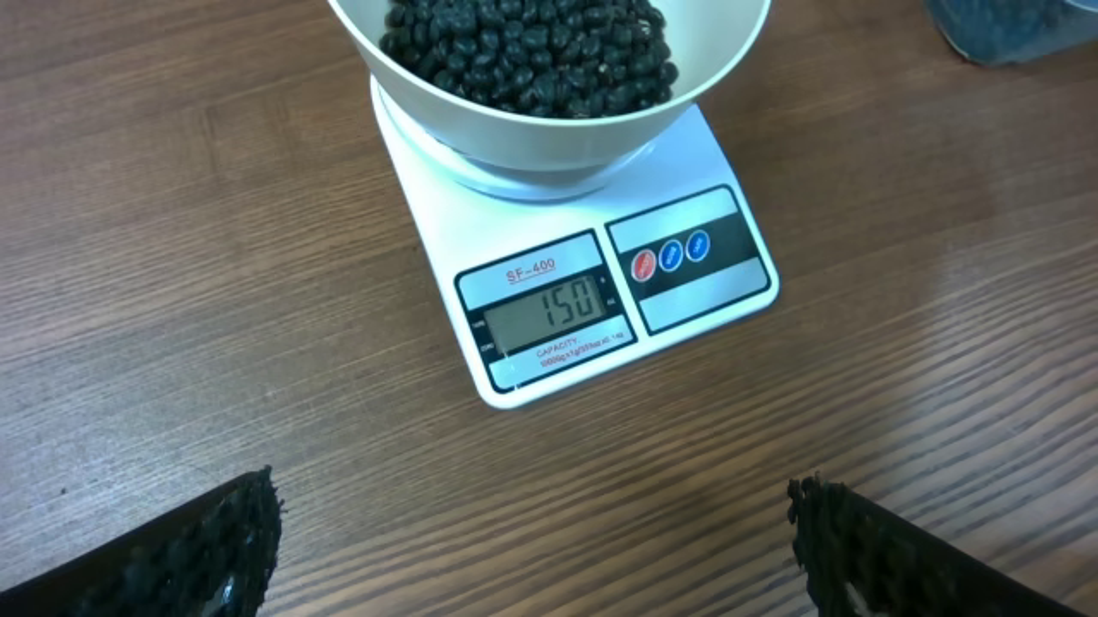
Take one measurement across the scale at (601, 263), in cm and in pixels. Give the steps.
True span ≈ 15.0 cm
Edges: (426, 251), (714, 139)
Apparent span = √((714 − 426)² + (251 − 139)²) = 309 px
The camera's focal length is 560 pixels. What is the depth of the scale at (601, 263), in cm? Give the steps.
Distance from the camera = focal length × true span ÷ apparent span = 560 × 15.0 ÷ 309 = 27.2 cm
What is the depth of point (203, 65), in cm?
27.9
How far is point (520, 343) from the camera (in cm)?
24.1
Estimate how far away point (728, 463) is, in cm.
25.5
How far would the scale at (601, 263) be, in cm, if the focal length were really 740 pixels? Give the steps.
Distance from the camera = focal length × true span ÷ apparent span = 740 × 15.0 ÷ 309 = 35.9 cm
